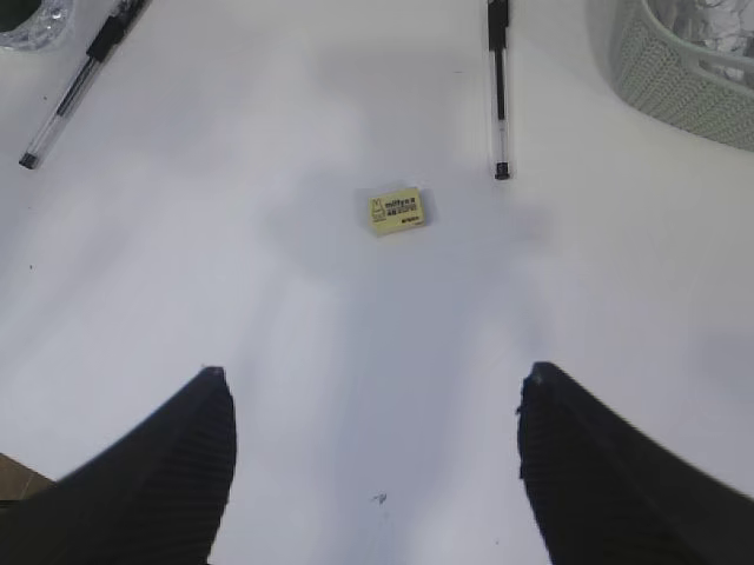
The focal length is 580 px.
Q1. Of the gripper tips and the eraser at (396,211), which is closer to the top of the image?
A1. the eraser at (396,211)

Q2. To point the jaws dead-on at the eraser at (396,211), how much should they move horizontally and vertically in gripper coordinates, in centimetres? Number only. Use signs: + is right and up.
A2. (+1.7, -4.0)

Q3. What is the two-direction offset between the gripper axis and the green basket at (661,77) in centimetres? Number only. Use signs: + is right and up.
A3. (+14.7, +3.7)

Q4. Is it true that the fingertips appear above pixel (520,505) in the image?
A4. yes

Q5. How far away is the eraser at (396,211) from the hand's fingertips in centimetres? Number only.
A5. 22.4

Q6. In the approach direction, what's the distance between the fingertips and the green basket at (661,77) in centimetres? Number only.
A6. 19.8

